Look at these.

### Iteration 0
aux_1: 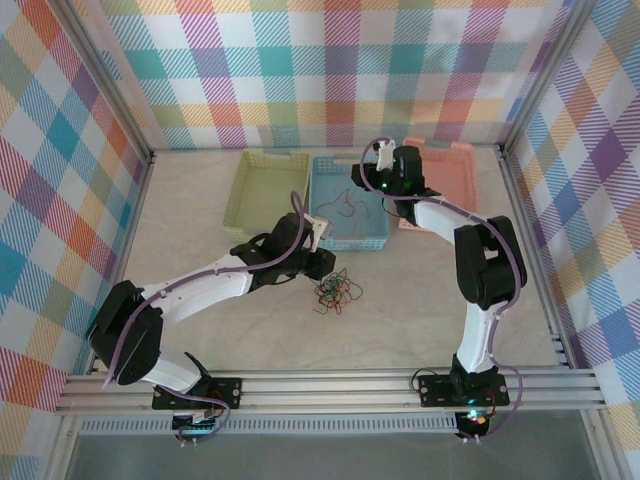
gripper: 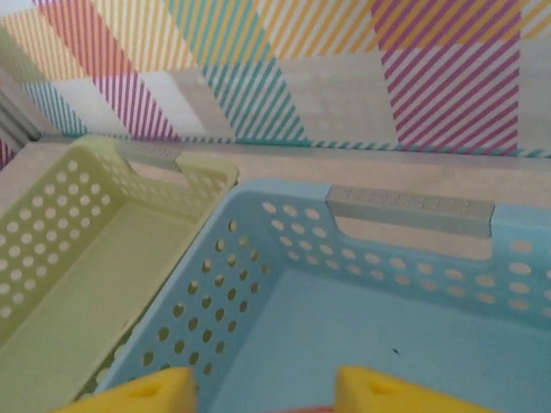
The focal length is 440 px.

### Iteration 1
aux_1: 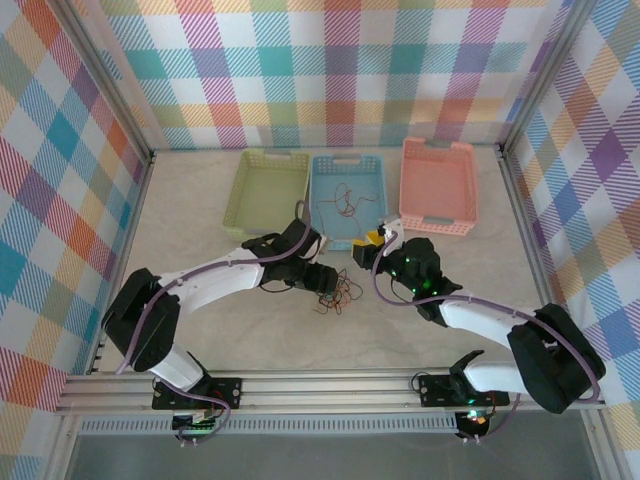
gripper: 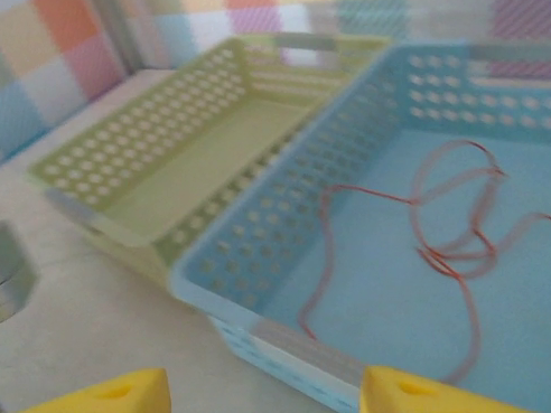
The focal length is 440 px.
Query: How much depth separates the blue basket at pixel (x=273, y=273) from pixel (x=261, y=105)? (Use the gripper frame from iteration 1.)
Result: 0.236 m.
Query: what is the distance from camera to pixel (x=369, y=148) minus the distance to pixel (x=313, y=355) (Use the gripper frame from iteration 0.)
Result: 0.133 m.
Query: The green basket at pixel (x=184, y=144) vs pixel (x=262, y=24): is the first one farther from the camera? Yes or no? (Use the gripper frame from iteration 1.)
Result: No.
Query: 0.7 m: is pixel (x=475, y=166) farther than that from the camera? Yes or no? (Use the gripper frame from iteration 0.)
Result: No.
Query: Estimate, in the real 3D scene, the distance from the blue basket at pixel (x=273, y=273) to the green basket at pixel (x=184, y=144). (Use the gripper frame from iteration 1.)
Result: 0.249 m.
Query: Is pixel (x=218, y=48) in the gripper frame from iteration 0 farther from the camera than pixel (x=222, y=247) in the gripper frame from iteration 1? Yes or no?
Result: Yes.
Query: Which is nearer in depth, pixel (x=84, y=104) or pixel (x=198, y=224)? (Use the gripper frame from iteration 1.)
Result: Pixel (x=198, y=224).
